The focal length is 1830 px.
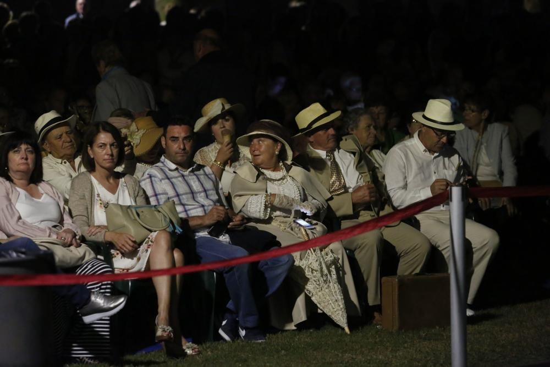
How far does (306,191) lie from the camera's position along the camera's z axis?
45.5 ft

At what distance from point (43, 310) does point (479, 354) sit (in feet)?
10.2

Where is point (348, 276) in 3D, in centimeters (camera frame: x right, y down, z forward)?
(54, 68, 1343)

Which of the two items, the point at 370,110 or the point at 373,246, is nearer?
the point at 373,246

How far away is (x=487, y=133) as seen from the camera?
17.6 meters

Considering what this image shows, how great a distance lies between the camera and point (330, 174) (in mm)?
14592

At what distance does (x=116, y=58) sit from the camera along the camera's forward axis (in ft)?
53.6

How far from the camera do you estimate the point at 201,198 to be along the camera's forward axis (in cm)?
1317

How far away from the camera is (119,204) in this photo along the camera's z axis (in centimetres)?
1227

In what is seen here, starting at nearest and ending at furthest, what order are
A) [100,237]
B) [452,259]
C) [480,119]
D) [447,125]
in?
[452,259], [100,237], [447,125], [480,119]

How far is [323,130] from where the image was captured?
14.8 metres

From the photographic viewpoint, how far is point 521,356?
1142 centimetres

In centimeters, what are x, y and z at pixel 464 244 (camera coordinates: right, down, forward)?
(98, 31, 946)

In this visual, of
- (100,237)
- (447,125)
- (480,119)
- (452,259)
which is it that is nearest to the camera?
(452,259)

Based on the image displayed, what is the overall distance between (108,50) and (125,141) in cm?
241

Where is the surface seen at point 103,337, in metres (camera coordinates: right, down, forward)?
(-1.05, 0.94, 11.26)

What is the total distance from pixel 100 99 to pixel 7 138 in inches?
150

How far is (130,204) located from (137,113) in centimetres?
346

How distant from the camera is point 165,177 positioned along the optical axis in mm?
13081

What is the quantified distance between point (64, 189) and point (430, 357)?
3.27m

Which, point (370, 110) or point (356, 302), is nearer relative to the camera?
point (356, 302)

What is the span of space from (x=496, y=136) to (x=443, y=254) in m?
3.32

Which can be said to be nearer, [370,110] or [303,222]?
[303,222]
